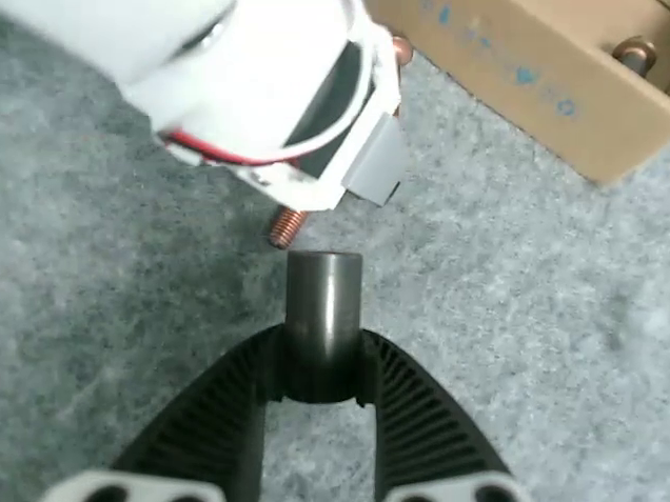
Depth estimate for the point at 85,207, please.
174 mm

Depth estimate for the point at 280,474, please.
150 mm

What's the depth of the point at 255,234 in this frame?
179 mm

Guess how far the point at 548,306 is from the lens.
185 mm

